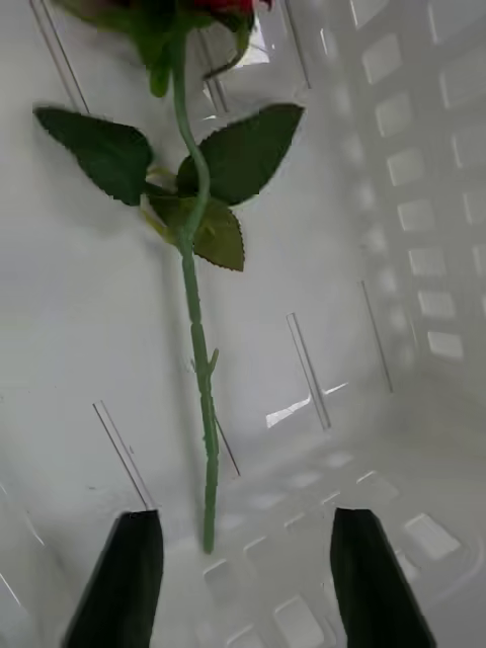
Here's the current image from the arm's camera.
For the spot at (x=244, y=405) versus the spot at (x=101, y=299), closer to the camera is the spot at (x=101, y=299).
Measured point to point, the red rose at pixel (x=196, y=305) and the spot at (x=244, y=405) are 6.2 cm apart.
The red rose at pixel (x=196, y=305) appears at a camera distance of 19.6 cm.
